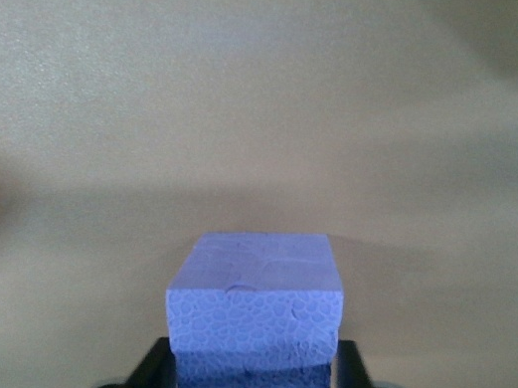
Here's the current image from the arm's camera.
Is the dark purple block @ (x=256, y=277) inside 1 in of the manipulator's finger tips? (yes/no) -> no
